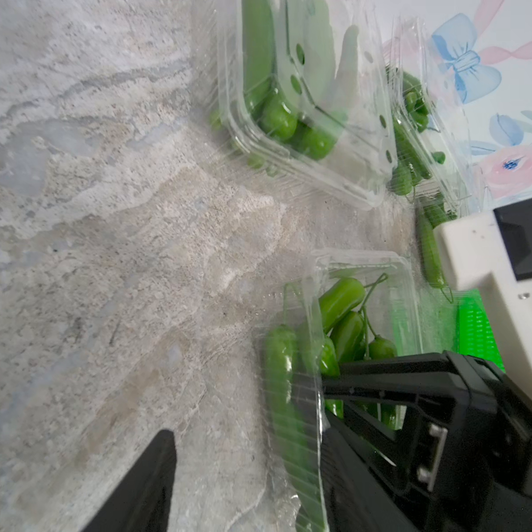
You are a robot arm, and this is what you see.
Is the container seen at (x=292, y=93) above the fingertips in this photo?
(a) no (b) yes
(b) yes
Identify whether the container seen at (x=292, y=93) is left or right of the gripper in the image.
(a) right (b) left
(a) right
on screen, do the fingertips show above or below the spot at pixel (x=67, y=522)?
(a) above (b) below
(a) above
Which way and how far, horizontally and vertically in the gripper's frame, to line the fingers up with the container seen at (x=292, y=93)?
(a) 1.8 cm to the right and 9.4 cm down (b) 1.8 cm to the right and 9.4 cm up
(b) 1.8 cm to the right and 9.4 cm up
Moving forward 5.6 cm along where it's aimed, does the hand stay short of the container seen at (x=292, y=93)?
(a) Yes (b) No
(a) Yes
